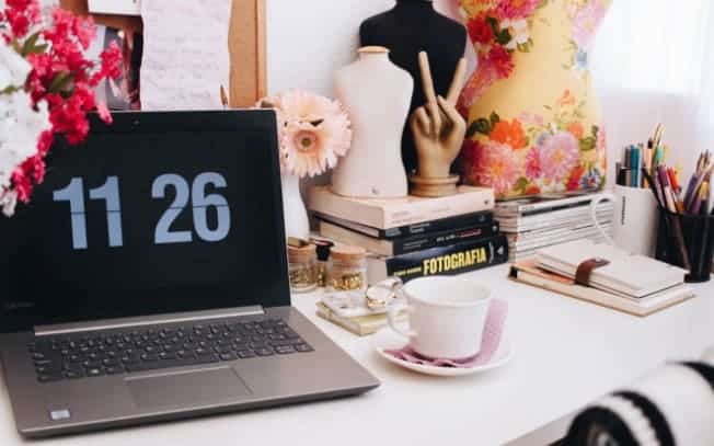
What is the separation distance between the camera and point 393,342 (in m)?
0.89

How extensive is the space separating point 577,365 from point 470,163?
20.7 inches

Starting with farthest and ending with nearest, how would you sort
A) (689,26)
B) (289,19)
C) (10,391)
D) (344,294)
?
1. (689,26)
2. (289,19)
3. (344,294)
4. (10,391)

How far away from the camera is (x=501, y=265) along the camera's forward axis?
124cm

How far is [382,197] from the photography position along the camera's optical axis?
47.1 inches

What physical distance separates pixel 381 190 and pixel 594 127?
1.35 feet

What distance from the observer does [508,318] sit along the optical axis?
1.00 meters

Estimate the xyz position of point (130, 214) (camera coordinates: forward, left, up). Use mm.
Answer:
(933, 266, 10)

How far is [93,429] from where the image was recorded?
26.5 inches

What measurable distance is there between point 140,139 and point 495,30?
632mm

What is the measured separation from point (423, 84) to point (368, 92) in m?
0.11

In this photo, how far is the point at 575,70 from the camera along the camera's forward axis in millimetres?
1320

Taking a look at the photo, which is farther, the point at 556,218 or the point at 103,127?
the point at 556,218

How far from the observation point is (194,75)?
1119 mm

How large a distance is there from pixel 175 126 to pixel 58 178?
15 cm

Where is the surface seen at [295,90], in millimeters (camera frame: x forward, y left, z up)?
(1175, 92, 196)

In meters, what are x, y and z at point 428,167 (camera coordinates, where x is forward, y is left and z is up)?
(1.22, -0.11, 0.09)

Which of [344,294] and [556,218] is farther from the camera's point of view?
[556,218]

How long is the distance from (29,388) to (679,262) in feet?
3.10

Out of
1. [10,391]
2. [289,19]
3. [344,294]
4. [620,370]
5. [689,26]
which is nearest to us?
[10,391]

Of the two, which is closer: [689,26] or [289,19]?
[289,19]

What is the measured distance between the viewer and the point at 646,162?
1322mm

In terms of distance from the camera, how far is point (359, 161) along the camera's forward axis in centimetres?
119
